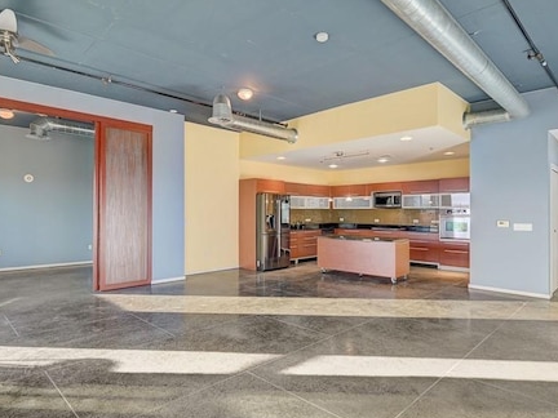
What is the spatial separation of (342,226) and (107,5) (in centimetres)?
902

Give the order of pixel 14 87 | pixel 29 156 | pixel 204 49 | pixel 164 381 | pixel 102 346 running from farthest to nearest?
pixel 29 156 → pixel 14 87 → pixel 204 49 → pixel 102 346 → pixel 164 381

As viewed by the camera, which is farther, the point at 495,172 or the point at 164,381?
the point at 495,172

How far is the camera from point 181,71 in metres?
5.01

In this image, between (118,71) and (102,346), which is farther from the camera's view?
(118,71)

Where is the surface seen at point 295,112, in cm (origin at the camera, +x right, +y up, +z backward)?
(32, 186, -699)

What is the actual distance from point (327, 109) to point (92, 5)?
425 cm

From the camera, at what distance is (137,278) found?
650 centimetres

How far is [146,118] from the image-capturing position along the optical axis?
21.9 ft

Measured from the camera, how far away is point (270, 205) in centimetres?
852

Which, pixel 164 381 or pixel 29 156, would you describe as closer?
pixel 164 381

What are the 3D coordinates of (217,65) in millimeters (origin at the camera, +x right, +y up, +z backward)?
(-810, 1906, -4767)

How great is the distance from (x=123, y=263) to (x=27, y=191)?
404cm

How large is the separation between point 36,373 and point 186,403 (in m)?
1.46

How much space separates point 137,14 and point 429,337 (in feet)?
14.8

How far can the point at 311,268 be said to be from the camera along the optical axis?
8646mm

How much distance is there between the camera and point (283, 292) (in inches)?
241

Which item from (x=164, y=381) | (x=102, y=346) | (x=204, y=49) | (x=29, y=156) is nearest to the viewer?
(x=164, y=381)

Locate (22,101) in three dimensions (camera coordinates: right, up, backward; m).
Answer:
(-3.80, 1.60, -5.32)

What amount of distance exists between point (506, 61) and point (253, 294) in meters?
4.88

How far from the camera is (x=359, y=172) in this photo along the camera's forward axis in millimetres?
10827

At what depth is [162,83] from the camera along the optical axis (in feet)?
17.9

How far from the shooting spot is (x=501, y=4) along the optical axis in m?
3.41
